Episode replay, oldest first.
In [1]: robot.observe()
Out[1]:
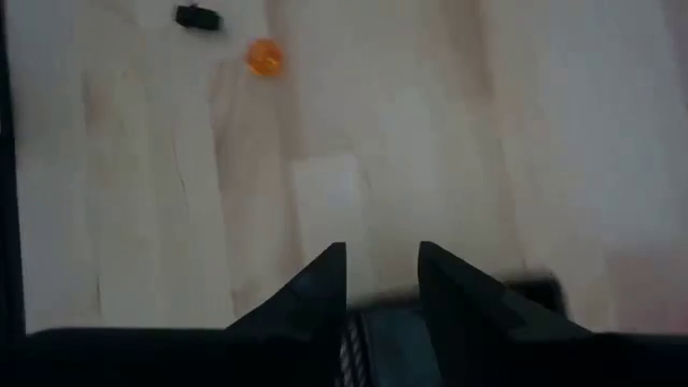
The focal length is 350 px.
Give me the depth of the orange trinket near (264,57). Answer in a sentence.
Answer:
From the lens, the orange trinket near (264,57) is about 23.3 cm away.
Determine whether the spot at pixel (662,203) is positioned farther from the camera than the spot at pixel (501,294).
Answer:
Yes.
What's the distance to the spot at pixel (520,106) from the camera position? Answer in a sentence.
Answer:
The spot at pixel (520,106) lies at roughly 21.8 cm from the camera.
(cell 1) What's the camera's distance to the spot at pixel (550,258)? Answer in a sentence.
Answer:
The photo places the spot at pixel (550,258) at a depth of 21.0 cm.
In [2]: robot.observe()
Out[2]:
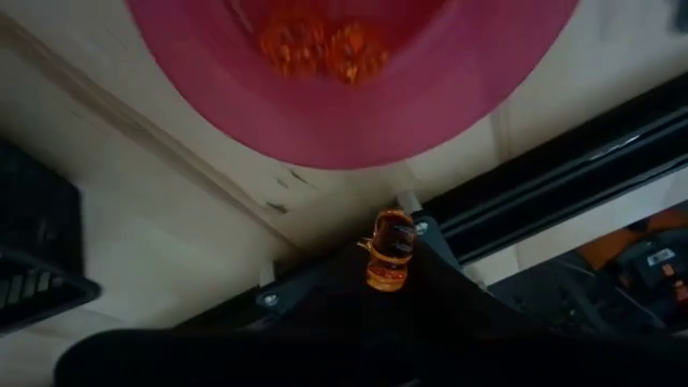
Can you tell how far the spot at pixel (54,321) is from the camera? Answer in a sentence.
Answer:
From where the picture was taken, the spot at pixel (54,321) is about 23.1 cm away.
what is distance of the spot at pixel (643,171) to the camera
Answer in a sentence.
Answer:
The distance between the camera and the spot at pixel (643,171) comes out to 23.0 cm.
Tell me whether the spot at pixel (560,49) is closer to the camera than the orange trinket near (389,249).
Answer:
No.
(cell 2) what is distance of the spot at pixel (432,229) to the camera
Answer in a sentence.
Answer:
In camera coordinates, the spot at pixel (432,229) has a depth of 20.1 cm.
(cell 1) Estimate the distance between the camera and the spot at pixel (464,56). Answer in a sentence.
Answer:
The distance between the lens and the spot at pixel (464,56) is 22.4 cm.
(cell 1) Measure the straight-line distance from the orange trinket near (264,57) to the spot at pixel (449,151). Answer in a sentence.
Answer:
The distance separating the orange trinket near (264,57) and the spot at pixel (449,151) is roughly 13.6 cm.
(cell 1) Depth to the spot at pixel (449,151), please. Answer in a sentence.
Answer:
The camera sees the spot at pixel (449,151) at a depth of 22.0 cm.
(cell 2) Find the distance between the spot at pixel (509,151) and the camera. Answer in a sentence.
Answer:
Along the camera's viewing axis, the spot at pixel (509,151) is 21.1 cm out.
